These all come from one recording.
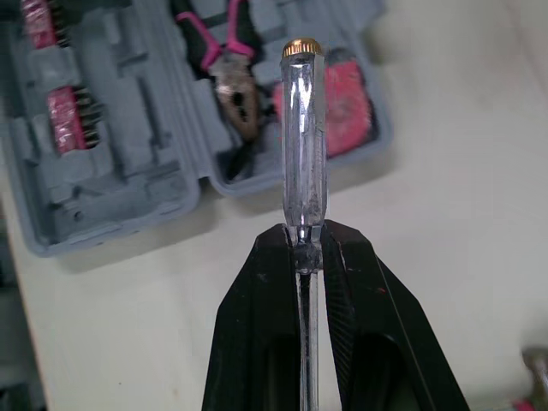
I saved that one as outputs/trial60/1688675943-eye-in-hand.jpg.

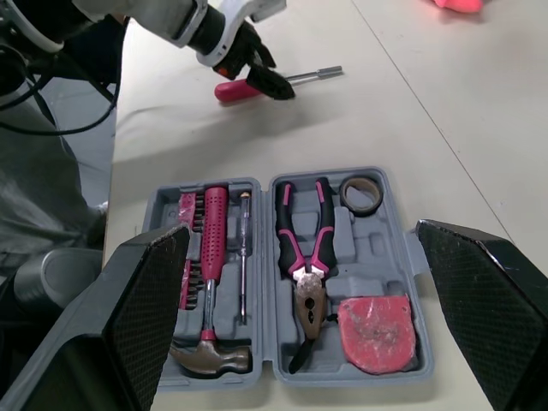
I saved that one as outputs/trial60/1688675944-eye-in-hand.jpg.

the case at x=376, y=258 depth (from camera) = 0.297 metres
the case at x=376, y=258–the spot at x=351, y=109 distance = 0.208 metres
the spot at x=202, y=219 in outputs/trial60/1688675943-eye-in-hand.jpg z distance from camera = 0.226 metres
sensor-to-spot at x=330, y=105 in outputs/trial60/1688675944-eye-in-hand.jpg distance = 0.428 metres
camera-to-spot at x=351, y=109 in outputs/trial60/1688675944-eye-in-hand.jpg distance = 0.420 metres
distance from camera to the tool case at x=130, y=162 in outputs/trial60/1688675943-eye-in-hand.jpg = 0.221 metres
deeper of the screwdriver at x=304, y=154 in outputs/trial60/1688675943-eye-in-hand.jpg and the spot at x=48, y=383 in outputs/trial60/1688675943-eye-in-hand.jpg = the spot at x=48, y=383 in outputs/trial60/1688675943-eye-in-hand.jpg
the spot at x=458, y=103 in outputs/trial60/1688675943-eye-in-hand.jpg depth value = 0.228 metres
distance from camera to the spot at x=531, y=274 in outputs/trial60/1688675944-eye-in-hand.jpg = 0.065 metres
